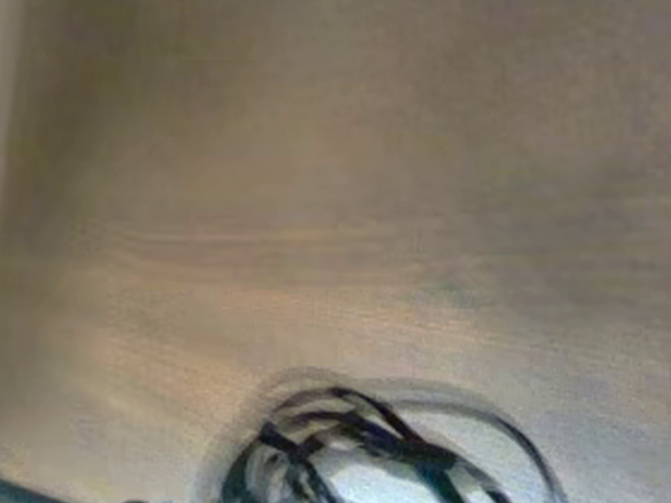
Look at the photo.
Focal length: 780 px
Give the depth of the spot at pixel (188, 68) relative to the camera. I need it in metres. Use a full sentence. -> From where the picture was taken, the spot at pixel (188, 68) is about 0.525m away.
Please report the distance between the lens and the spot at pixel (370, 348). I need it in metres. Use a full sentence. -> Relative to the camera, the spot at pixel (370, 348) sits at a depth of 0.363m.
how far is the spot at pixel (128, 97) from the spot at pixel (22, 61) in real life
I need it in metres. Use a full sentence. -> The distance of the spot at pixel (22, 61) from the spot at pixel (128, 97) is about 0.279m.
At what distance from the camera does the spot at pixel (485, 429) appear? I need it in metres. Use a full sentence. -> The estimated depth of the spot at pixel (485, 429) from the camera is 0.314m.
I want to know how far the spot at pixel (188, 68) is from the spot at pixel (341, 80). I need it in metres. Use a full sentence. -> From the spot at pixel (188, 68) to the spot at pixel (341, 80) it is 0.164m.
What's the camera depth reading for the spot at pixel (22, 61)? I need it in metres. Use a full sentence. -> The distance from the camera to the spot at pixel (22, 61) comes out to 0.792m.
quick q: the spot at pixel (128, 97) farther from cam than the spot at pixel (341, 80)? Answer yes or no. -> Yes.
